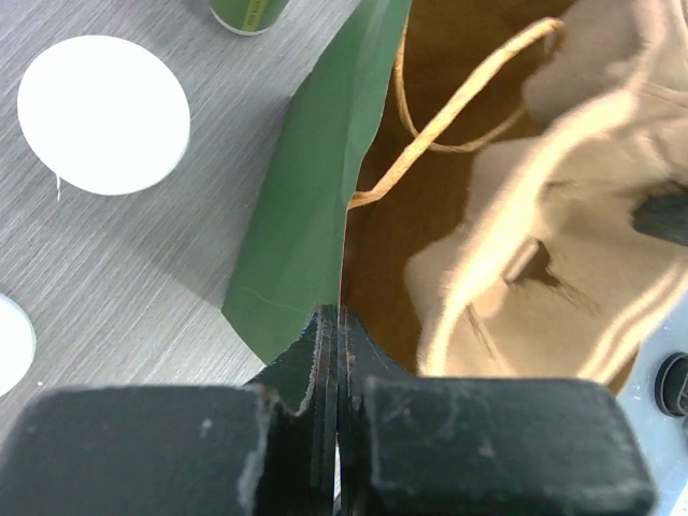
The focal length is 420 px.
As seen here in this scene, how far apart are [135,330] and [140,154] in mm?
173

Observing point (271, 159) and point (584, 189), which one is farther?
point (271, 159)

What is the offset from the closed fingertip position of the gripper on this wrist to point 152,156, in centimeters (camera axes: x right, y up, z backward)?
(-11.1, 8.0, -10.0)

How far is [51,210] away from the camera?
330 mm

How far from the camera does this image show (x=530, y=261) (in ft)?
0.569

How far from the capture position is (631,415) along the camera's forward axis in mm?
501

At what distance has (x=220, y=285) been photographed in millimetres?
376

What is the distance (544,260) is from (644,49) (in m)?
0.081

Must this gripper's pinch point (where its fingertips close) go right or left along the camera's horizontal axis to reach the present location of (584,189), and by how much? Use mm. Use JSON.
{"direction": "right", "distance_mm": 87}

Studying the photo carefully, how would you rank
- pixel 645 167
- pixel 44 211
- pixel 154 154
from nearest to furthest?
1. pixel 645 167
2. pixel 154 154
3. pixel 44 211

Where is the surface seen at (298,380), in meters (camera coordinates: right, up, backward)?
(-0.009, -0.023, -0.081)

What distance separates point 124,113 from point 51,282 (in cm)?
17.4

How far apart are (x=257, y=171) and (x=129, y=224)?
11.6cm

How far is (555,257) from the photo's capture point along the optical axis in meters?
0.169

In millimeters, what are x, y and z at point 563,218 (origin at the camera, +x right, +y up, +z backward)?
(84, 16, -161)

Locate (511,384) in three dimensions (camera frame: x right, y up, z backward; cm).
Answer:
(1.4, -1.0, -3.4)

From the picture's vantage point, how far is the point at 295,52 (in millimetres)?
385

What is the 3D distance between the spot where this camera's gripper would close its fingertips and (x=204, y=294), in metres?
0.254

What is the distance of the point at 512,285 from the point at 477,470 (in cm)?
15.8

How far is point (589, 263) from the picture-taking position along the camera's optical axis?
0.160m

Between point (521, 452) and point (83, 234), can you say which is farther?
point (83, 234)

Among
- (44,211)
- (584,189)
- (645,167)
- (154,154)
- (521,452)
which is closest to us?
(521,452)

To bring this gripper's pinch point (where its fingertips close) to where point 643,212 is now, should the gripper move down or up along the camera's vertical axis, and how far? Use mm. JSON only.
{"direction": "up", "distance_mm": 33}

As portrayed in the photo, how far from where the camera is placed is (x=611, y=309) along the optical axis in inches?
6.06

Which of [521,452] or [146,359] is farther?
[146,359]

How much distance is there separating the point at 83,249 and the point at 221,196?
119 millimetres

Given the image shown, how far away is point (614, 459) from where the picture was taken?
3.1 cm
